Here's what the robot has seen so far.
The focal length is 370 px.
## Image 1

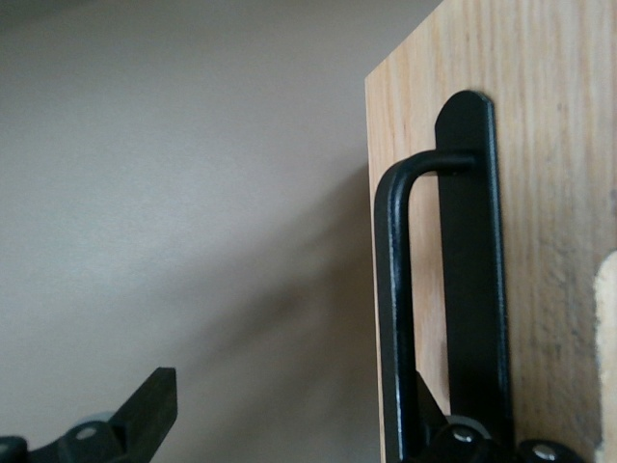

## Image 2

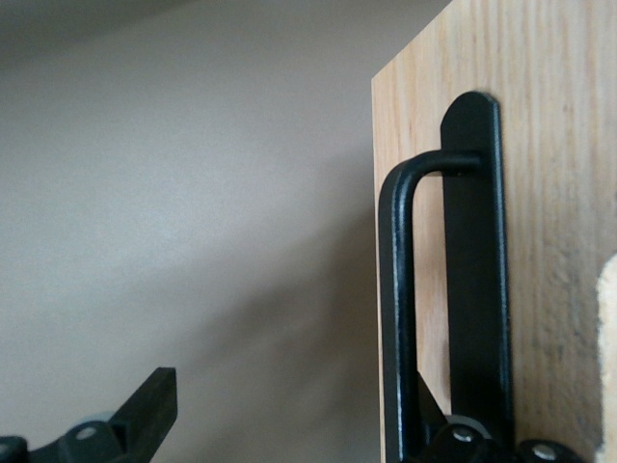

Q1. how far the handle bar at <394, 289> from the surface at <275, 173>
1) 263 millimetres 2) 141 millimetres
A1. 1

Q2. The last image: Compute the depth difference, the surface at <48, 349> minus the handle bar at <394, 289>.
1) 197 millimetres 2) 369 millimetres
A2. 1

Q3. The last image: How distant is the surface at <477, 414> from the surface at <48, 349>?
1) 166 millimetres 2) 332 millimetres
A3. 2

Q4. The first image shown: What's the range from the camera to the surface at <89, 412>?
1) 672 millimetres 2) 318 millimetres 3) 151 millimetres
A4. 2

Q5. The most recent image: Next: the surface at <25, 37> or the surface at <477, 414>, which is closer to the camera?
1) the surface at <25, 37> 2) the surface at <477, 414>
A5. 2

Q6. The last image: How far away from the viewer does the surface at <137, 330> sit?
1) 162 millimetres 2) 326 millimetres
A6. 2

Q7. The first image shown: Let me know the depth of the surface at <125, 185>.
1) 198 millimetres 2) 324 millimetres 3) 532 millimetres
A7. 2

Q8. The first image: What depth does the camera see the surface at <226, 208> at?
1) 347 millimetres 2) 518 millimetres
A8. 1

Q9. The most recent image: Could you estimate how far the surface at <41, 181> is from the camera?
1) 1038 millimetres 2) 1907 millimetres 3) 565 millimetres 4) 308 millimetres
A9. 4

